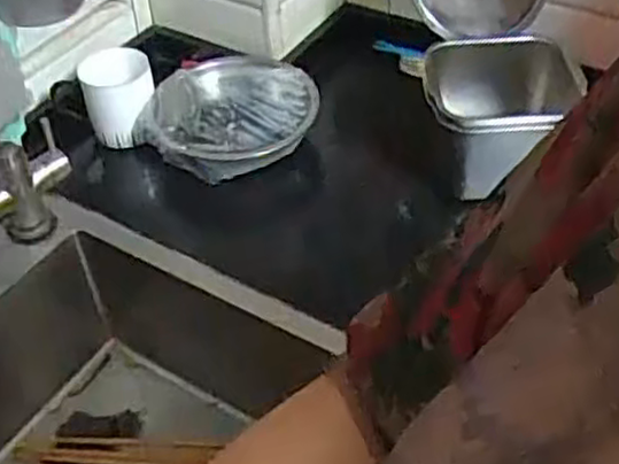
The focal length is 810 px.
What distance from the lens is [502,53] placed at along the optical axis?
2.735 ft

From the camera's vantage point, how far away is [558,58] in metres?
0.854

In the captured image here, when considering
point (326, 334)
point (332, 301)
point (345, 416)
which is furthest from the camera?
point (332, 301)

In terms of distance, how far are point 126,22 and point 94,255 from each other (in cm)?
34.8

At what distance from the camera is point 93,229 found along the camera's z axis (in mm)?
826

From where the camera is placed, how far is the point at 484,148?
2.532 feet

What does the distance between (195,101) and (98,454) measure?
1.275ft

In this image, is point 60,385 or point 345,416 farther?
point 60,385

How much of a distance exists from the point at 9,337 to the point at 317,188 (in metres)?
0.353

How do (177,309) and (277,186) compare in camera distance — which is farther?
(277,186)

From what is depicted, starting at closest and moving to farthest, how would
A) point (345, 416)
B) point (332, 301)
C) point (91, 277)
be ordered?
point (345, 416), point (91, 277), point (332, 301)

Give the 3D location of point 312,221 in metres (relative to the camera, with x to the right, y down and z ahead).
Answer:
(0.003, -0.012, 0.894)

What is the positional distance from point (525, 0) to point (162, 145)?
1.355ft

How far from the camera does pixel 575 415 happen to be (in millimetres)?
252

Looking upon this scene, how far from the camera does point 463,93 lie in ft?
2.740

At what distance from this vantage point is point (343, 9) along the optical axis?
102.5 centimetres

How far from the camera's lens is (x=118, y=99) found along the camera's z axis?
889 millimetres

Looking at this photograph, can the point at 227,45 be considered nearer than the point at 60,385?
No

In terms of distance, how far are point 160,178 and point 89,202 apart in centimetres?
8.3

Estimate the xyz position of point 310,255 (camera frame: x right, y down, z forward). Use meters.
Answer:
(0.001, 0.026, 0.909)

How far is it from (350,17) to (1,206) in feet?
1.615

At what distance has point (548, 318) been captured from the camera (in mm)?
254

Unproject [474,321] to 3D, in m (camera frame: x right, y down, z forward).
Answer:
(0.064, 0.034, 0.318)
